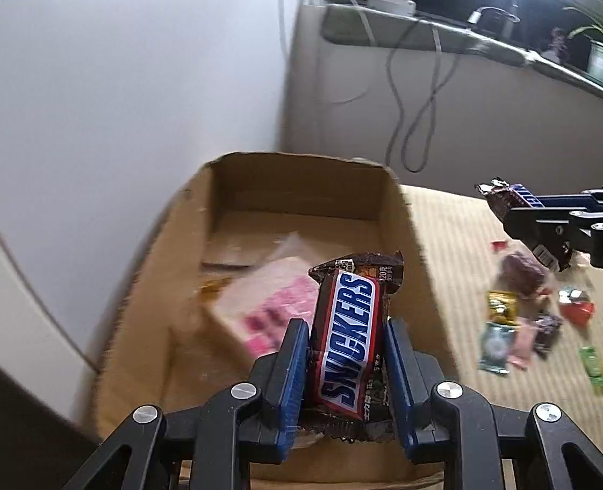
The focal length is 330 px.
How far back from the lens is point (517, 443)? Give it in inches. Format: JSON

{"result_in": 2.2}

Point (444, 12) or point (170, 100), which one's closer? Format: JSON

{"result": "point (170, 100)"}

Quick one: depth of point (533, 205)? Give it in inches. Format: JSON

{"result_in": 6.3}

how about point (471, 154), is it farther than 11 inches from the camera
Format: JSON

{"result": true}

